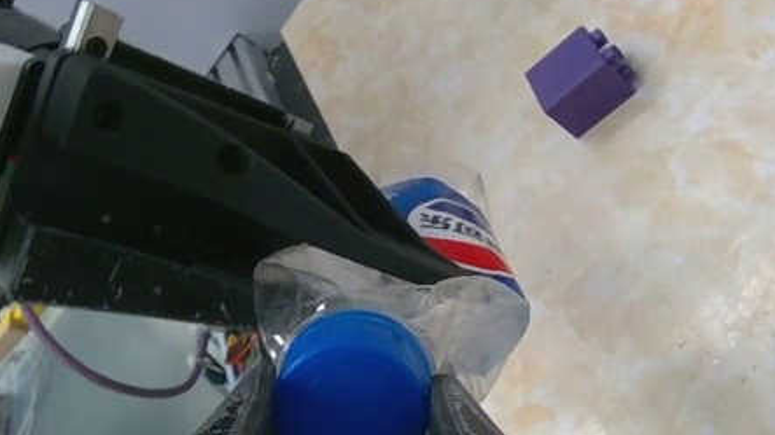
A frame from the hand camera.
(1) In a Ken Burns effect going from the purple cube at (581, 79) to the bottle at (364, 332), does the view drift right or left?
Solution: Left.
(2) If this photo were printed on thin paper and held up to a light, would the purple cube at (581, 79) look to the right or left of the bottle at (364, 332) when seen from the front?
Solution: Right.
